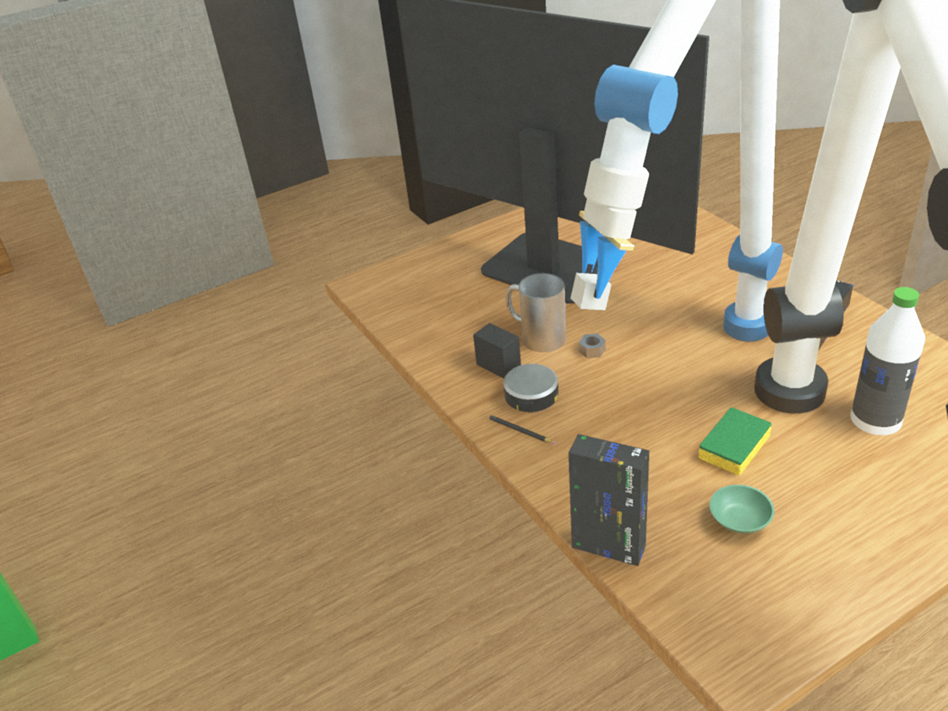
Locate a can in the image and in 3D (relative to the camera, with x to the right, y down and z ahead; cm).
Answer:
(531,388), at (8.8, 5.0, 139.1)

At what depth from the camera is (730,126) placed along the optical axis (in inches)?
159.87

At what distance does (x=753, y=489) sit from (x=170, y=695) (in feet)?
4.937

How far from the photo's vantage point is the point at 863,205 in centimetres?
349.4

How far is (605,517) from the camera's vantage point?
3.678 feet

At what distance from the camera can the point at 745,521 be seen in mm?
1189

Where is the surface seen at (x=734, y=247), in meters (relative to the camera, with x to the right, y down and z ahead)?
(0.406, -0.168, 1.418)

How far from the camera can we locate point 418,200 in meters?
3.656

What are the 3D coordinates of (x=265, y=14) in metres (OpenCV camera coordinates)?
(-0.831, -1.355, 3.618)

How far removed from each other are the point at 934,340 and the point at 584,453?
0.723 meters

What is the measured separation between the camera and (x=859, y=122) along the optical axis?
1.022 m

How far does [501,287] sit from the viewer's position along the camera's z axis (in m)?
1.677

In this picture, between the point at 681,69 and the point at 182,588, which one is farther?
the point at 182,588

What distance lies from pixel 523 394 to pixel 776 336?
1.233ft

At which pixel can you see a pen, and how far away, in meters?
(521, 429), 1.362 meters

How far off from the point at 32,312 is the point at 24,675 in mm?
1676

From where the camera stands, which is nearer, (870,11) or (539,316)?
(870,11)

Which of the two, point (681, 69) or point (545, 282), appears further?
point (545, 282)

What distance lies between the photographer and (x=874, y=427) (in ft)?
4.234
